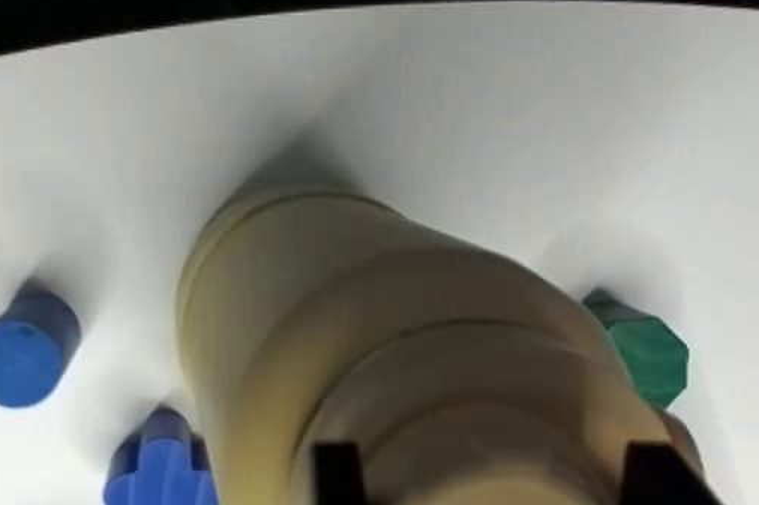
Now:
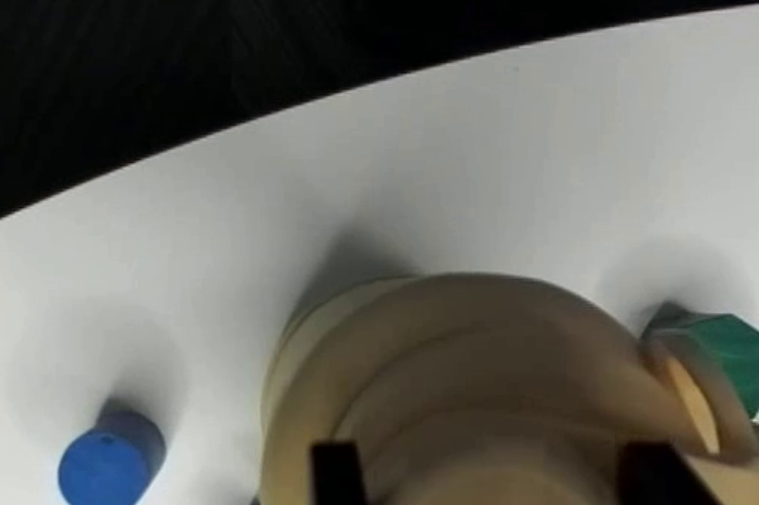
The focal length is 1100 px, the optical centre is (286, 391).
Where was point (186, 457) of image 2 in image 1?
[99, 350]
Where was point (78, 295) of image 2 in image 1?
[16, 164]
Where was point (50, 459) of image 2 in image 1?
out of view
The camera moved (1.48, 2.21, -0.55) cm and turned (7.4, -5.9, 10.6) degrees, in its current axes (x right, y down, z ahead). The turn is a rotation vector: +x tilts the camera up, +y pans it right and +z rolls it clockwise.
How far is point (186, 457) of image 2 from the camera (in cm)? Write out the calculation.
In image 1: (99, 350)
Lens distortion: small
Corrected for the turn = (99, 350) rotated by (-7.4, 5.9, -10.6) degrees = (222, 516)
Shift in y = 516 − 457 = 59 px
Pixels from centre = 516 − 391 = 125 px
Depth = (focal length × move down − pixels from centre × move ahead) / shift = (1100 × 2.21 − 125 × (-0.55)) / 59 = (2431 − (-68.75)) / 59 = 2499.75 / 59 = 42.4 cm
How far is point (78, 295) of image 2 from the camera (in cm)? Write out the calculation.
In image 1: (16, 164)
Lens distortion: small
Corrected for the turn = (16, 164) rotated by (-7.4, 5.9, -10.6) degrees = (114, 353)
Shift in y = 353 − 295 = 58 px
Pixels from centre = 353 − 391 = -38 px
Depth = (focal length × move down − pixels from centre × move ahead) / shift = (1100 × 2.21 − (-38) × (-0.55)) / 58 = (2431 − 20.9) / 58 = 2410.1 / 58 = 41.6 cm
